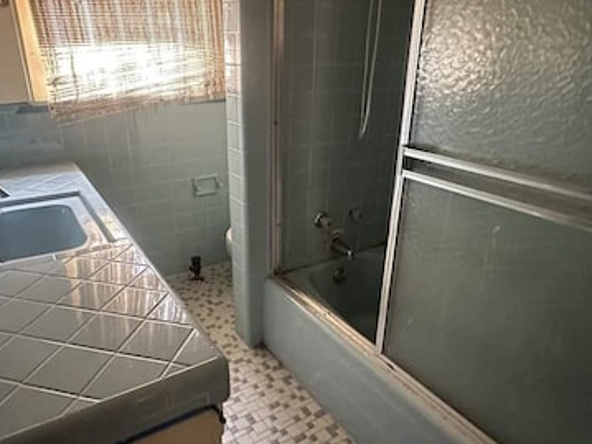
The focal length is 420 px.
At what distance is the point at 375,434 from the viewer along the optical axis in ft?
4.68

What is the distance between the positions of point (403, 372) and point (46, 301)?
1044mm

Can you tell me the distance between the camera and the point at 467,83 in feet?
3.27

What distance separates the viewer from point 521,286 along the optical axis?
1.00 meters

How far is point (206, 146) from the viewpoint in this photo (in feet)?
7.87

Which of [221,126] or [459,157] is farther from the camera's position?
[221,126]

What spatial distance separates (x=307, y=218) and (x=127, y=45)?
3.97ft

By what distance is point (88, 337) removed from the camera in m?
0.79

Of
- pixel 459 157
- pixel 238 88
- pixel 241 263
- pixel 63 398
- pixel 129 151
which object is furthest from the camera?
pixel 129 151

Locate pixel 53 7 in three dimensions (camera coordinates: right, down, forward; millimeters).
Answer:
(-1068, -936, 1752)

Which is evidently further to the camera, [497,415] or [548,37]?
[497,415]

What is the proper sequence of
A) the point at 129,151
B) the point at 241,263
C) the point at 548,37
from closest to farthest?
the point at 548,37
the point at 241,263
the point at 129,151

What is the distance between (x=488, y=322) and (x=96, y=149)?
6.38ft

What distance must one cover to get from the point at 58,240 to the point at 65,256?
526 millimetres

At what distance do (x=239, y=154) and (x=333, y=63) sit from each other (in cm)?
56

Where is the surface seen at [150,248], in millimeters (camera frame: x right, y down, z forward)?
(-892, 162, 2458)

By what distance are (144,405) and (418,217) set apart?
85cm

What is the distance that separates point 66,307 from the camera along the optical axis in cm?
88

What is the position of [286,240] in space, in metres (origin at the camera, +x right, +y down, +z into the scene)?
(-0.05, 0.08, 1.89)

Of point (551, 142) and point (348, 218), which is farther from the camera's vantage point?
point (348, 218)

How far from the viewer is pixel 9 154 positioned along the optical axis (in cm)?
192

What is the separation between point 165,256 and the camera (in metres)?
2.53

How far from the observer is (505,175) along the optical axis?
3.10 feet
